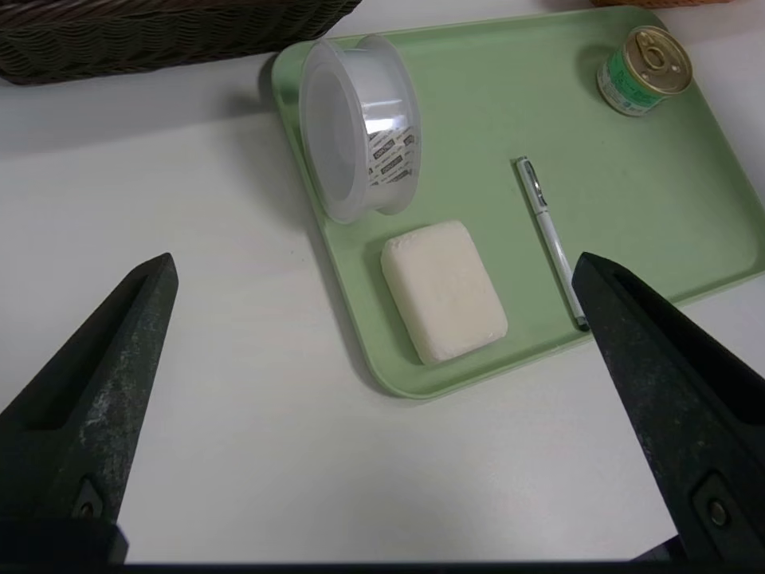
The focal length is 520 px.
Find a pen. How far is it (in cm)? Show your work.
Location: (530, 182)
Edge pixels: (521, 157), (584, 330)
Apparent span = sqrt((584 - 521)^2 + (330 - 157)^2) = 184 px
Actual span ≈ 13.8 cm
Distance = focal length * actual span / apparent span = 520 * 13.8 / 184 = 39.0 cm
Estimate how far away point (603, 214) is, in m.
0.404
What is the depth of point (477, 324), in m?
0.323
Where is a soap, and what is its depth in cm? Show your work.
Location: (434, 272)
Edge pixels: (416, 230), (469, 351)
Apparent span = sqrt((469 - 416)^2 + (351 - 230)^2) = 132 px
Actual span ≈ 8.3 cm
Distance = focal length * actual span / apparent span = 520 * 8.3 / 132 = 32.7 cm
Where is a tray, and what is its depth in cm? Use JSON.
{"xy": [650, 194], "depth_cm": 42.0}
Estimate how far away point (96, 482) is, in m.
0.078
